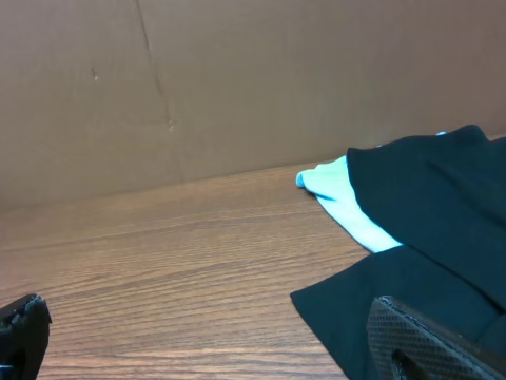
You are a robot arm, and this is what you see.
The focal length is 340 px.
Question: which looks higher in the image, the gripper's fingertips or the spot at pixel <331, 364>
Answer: the gripper's fingertips

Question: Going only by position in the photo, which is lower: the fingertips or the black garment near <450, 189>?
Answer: the fingertips

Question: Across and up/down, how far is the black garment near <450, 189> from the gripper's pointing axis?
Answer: right by 27.7 cm, then down by 9.1 cm

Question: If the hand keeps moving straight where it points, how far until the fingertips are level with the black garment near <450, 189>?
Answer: 28.4 cm

